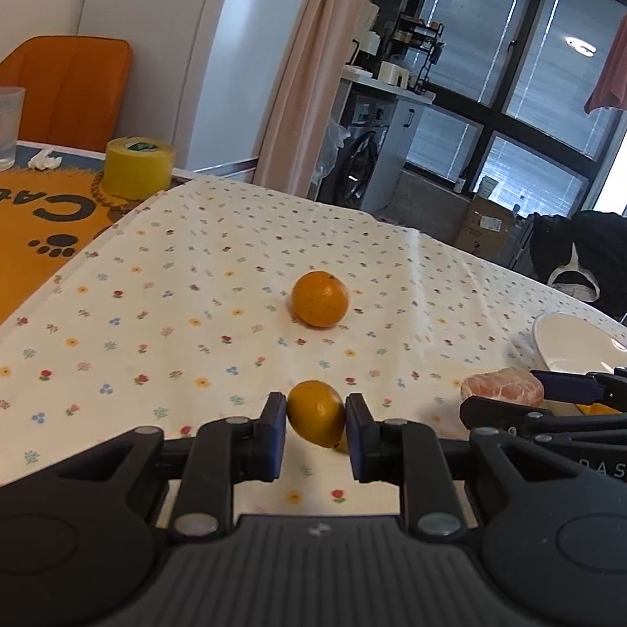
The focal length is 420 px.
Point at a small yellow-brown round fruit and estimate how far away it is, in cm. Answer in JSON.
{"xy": [314, 406], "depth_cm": 14.7}
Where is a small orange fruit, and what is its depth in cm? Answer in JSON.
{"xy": [321, 300], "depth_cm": 29.3}
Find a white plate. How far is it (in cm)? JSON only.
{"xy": [568, 343], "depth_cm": 37.0}
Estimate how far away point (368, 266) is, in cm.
41.6
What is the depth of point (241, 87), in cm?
92.4
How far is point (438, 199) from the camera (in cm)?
268.9
